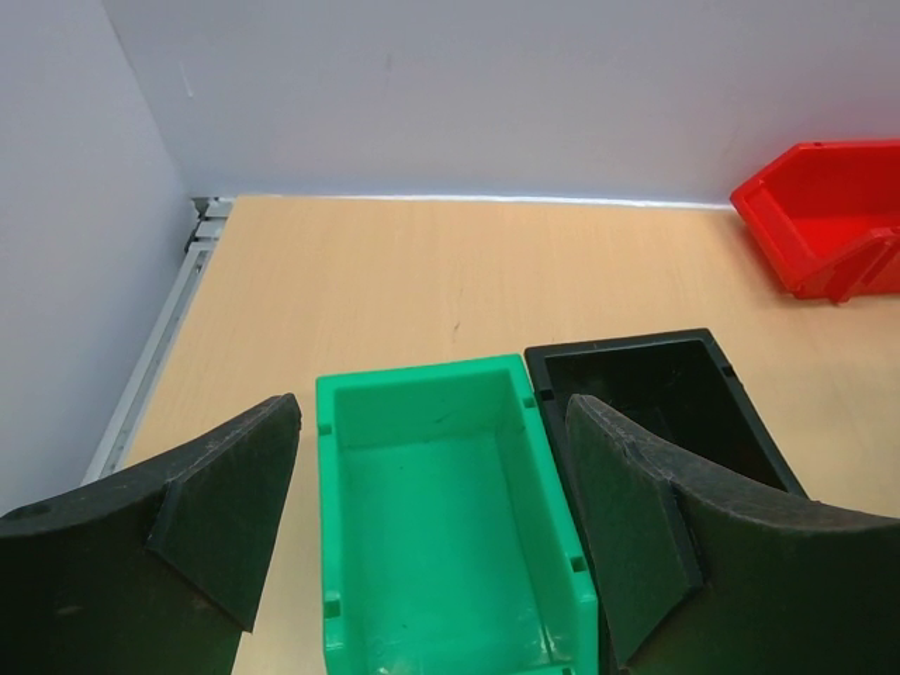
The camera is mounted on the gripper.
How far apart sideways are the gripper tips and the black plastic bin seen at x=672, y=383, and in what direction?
Right by 14.8 cm
